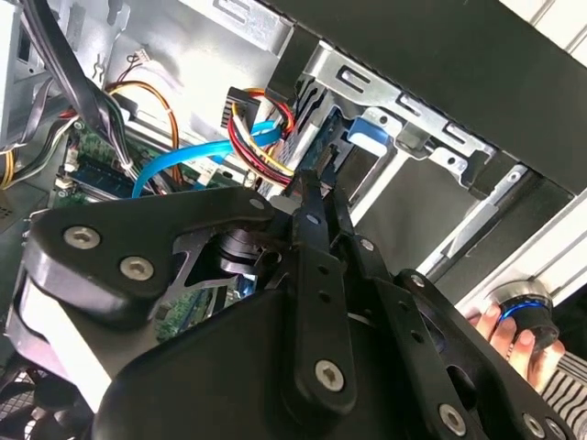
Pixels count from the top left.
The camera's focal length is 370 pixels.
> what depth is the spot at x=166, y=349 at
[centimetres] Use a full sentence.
Looking through the camera, the spot at x=166, y=349 is about 6.2 centimetres away.
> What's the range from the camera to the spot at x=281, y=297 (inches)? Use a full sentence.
The spot at x=281, y=297 is at a depth of 3.3 inches.
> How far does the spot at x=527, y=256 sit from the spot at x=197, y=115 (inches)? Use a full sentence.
The distance separating the spot at x=197, y=115 and the spot at x=527, y=256 is roughly 14.3 inches.
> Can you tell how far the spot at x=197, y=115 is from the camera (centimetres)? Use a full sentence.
The estimated depth of the spot at x=197, y=115 from the camera is 30.7 centimetres.
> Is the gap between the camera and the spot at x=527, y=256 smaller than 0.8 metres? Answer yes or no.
yes
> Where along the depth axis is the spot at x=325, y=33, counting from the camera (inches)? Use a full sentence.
The distance between the lens and the spot at x=325, y=33 is 4.6 inches.
